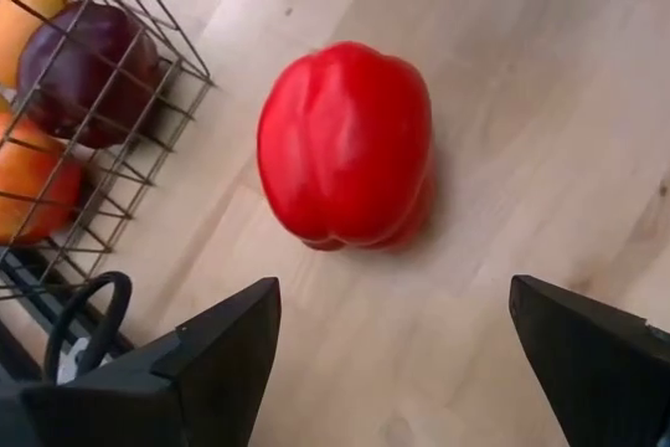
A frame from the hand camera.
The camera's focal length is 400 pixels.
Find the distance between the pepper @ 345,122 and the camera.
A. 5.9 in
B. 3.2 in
A
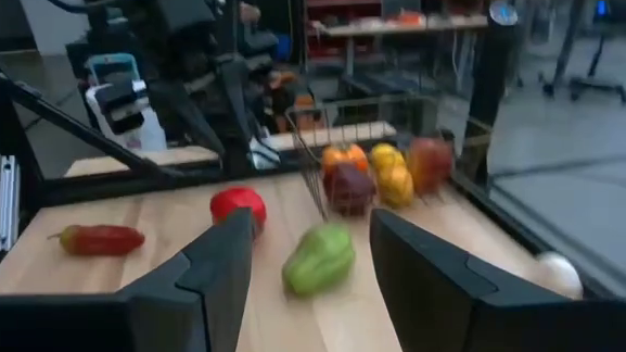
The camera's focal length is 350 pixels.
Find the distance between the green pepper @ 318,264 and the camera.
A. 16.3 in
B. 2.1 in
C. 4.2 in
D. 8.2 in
A
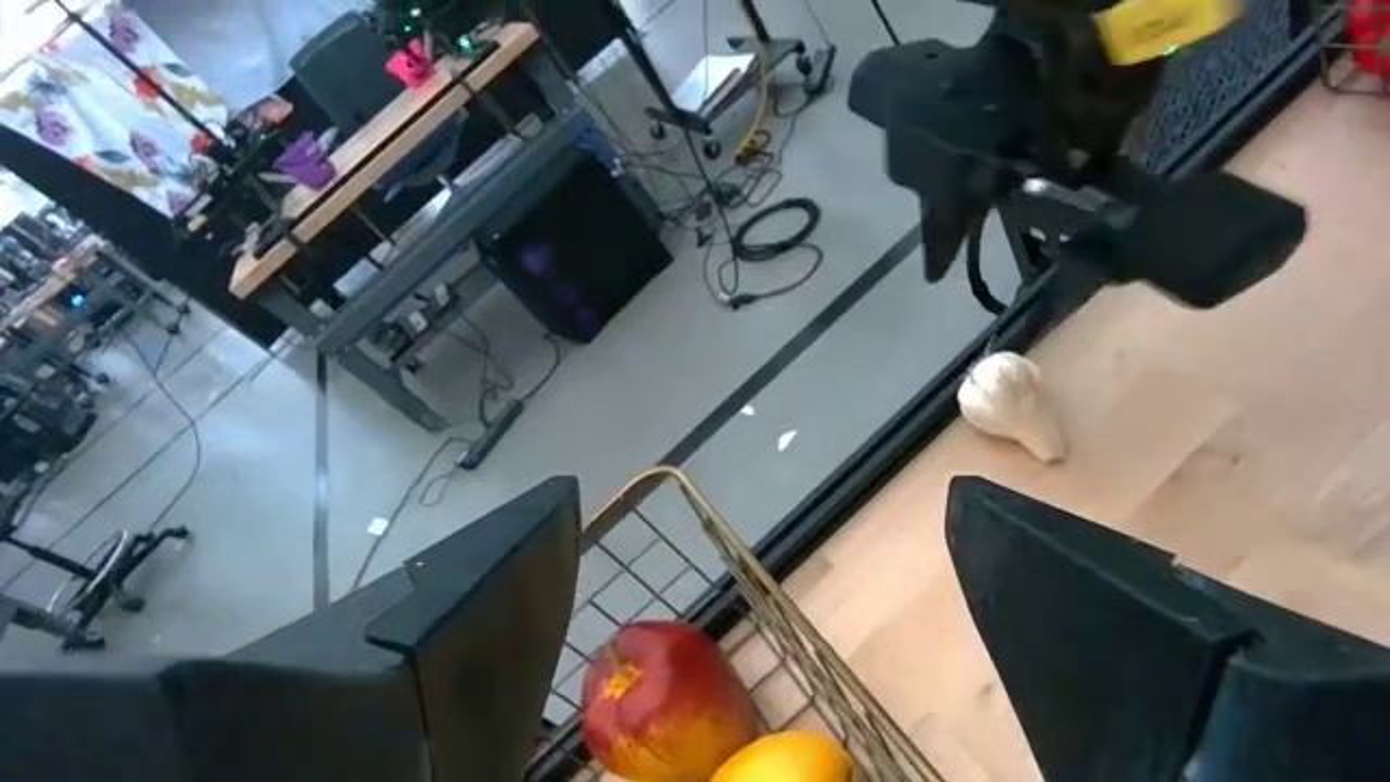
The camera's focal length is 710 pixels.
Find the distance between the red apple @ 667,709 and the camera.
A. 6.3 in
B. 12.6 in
B
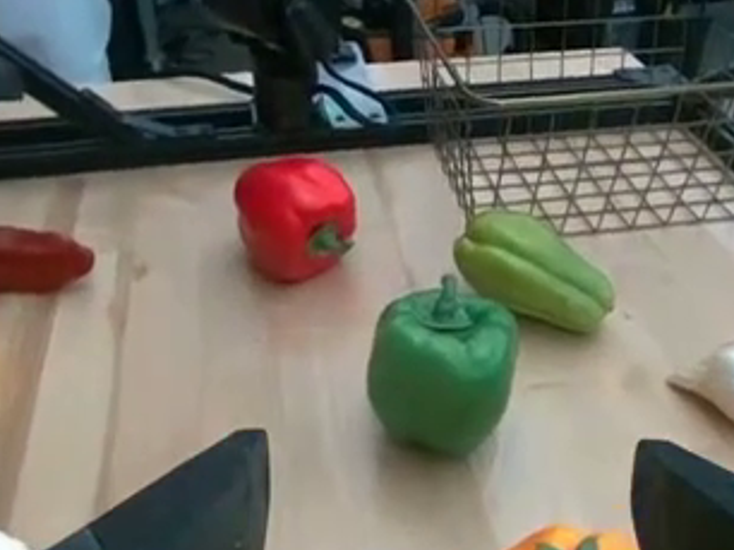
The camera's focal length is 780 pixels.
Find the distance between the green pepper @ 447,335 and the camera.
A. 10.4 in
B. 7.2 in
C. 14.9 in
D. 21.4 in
C
